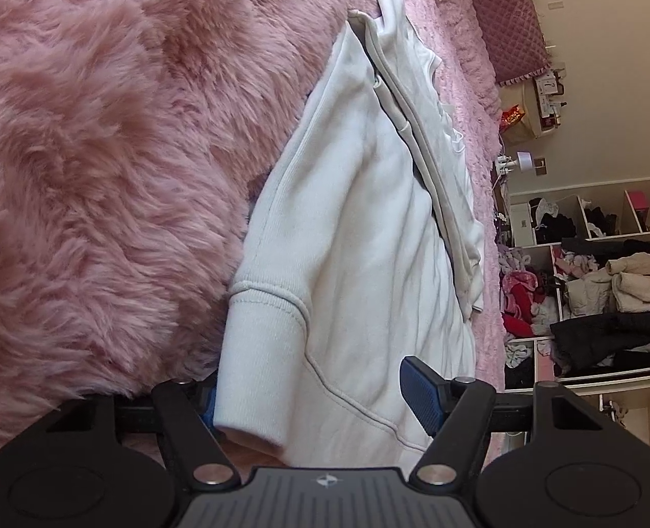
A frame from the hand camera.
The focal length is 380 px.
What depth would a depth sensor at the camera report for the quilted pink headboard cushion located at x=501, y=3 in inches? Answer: 60.2 inches
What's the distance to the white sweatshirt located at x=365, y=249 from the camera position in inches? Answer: 9.8 inches
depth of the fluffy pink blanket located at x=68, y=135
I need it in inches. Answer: 3.3 inches
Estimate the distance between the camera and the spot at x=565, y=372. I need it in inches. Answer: 77.4 inches
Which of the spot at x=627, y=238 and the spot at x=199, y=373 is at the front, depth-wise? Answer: the spot at x=199, y=373
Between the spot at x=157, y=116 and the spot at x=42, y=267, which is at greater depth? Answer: the spot at x=157, y=116
